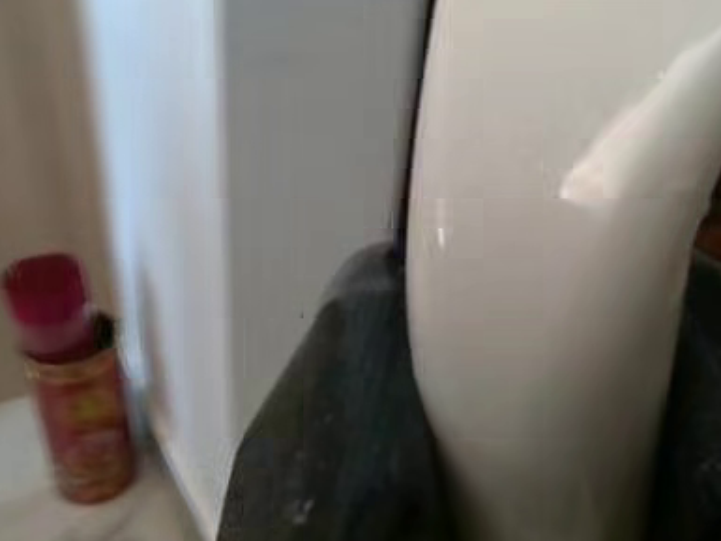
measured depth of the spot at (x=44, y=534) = 93 centimetres.
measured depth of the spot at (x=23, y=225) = 95 centimetres.
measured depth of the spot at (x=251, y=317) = 60 centimetres.
